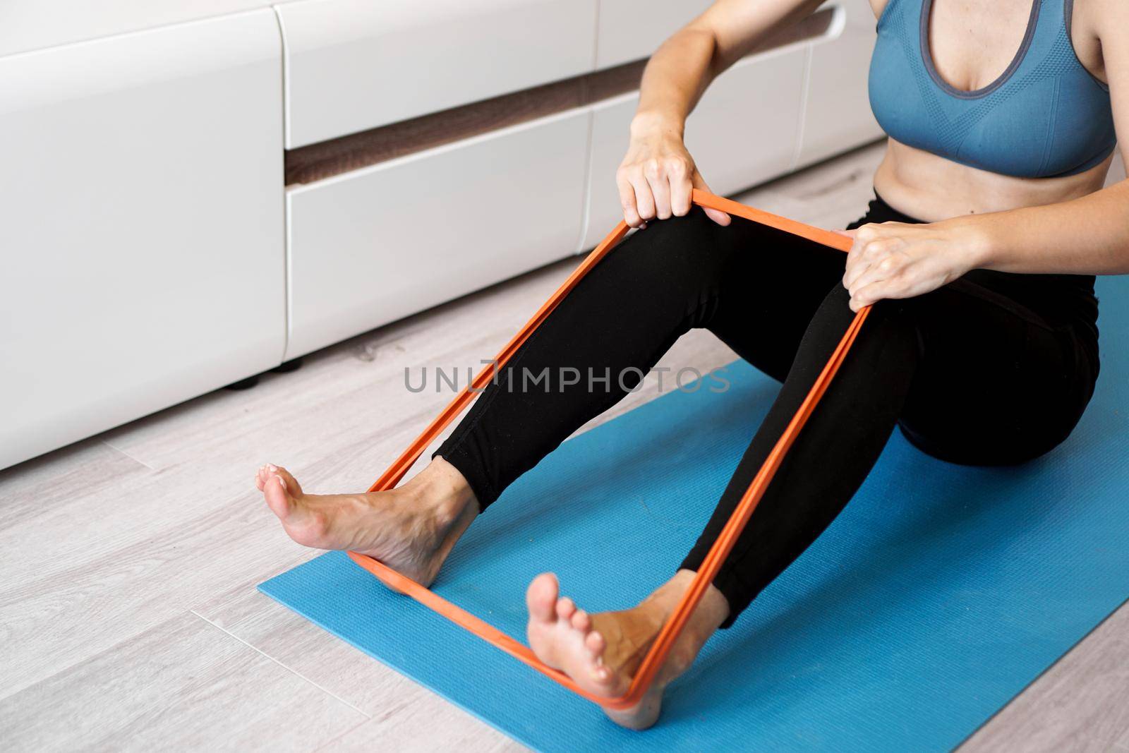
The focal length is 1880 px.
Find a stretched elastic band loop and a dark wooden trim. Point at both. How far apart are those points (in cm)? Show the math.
Stretched elastic band loop: pixel (722, 536), depth: about 191.1 cm
Dark wooden trim: pixel (489, 116), depth: about 285.1 cm
Offset across the image: about 62.0 cm
Depth offset = 285.1 - 191.1 = 94.0 cm
Straight-line distance = sqrt(offset across the image^2 + depth offset^2) = sqrt(62.0^2 + 94.0^2) = 112.6 cm
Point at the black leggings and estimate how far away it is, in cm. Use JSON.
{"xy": [788, 329], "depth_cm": 219.2}
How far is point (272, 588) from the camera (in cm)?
218.3
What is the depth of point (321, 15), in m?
2.49
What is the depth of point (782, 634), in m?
2.15
